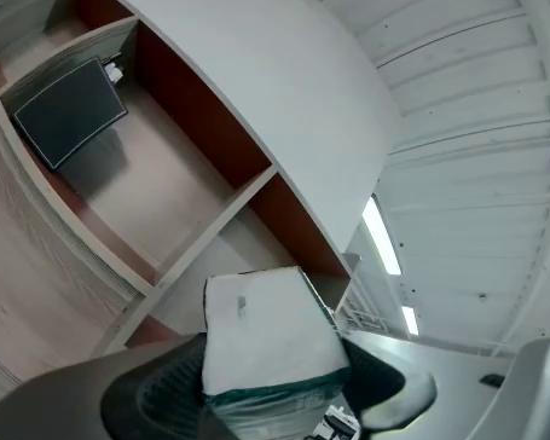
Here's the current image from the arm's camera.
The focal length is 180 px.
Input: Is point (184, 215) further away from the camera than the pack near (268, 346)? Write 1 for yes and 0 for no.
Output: 1
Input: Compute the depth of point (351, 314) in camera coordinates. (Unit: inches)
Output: 165.7 in.
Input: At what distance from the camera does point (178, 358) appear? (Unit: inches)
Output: 2.3 in.
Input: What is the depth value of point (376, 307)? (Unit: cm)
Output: 343.1 cm.
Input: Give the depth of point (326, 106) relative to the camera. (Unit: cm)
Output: 56.3 cm.
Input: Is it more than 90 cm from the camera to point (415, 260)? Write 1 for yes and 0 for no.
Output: 1
